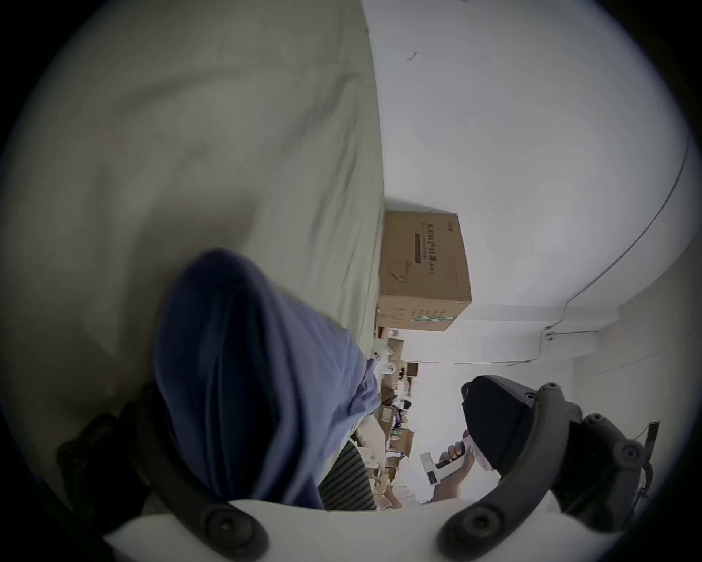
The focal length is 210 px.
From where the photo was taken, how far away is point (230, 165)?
0.266 feet

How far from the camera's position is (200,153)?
0.203 feet

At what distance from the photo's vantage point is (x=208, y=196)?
73 millimetres

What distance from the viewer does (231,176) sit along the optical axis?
0.083 m

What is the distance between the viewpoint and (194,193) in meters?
0.065

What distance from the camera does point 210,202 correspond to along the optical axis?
75mm

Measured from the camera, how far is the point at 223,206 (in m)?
0.083

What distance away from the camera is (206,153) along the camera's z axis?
6.5cm

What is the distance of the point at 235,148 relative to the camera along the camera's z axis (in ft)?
0.264
